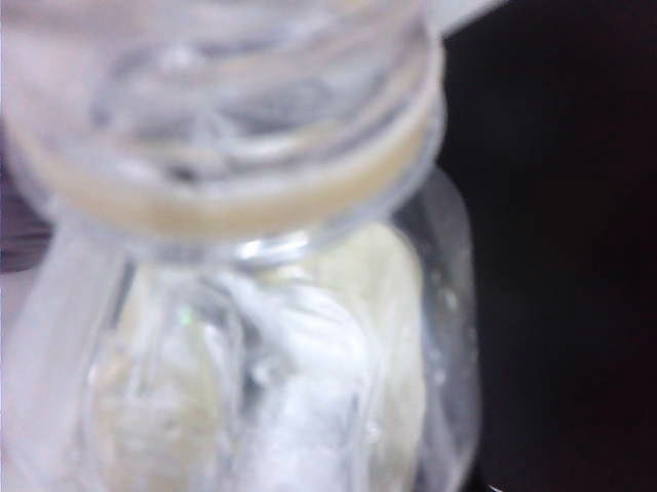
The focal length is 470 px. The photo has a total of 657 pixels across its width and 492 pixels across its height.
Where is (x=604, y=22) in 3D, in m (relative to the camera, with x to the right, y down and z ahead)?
(0.128, -0.106, 0.222)

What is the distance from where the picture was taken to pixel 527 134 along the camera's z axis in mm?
244

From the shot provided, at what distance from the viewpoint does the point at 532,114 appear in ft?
0.79

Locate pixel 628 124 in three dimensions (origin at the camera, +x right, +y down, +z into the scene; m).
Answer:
(0.139, -0.057, 0.221)

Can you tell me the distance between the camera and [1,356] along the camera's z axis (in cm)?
17.8

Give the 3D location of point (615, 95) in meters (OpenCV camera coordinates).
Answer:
(0.134, -0.071, 0.223)

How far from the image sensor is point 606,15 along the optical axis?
22.2cm

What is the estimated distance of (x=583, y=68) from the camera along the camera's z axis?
0.749ft

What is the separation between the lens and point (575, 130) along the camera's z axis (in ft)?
0.76

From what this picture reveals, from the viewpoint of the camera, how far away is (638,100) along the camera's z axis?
0.716ft

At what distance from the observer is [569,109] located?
23.3cm

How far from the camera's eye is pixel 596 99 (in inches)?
8.93
